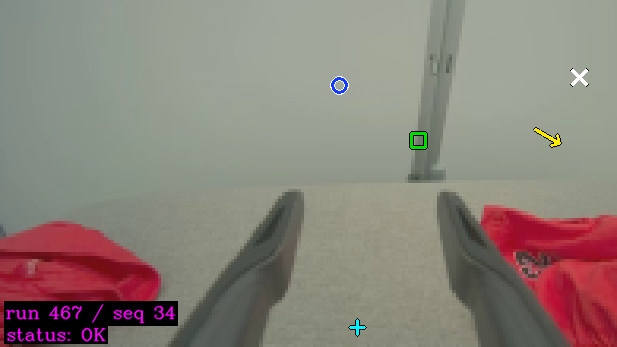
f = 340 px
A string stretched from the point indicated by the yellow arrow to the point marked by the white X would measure 16.1 cm.
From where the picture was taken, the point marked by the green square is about 74.7 cm away.
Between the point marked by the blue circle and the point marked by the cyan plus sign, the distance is 53.2 cm.
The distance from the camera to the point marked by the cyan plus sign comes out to 25.7 cm.
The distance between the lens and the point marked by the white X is 67.8 cm.
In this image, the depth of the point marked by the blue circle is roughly 69.5 cm.
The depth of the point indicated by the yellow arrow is 74.9 cm.
